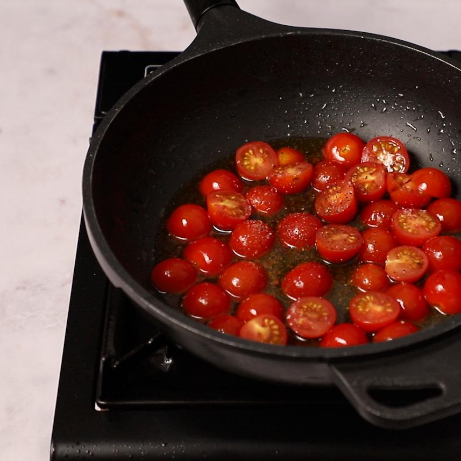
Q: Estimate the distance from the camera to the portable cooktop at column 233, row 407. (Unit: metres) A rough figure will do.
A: 0.69 m
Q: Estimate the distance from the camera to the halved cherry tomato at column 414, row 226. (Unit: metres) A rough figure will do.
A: 0.75 m
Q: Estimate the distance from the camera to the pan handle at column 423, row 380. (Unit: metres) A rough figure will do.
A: 0.62 m
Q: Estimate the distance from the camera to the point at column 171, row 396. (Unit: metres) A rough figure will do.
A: 0.69 m
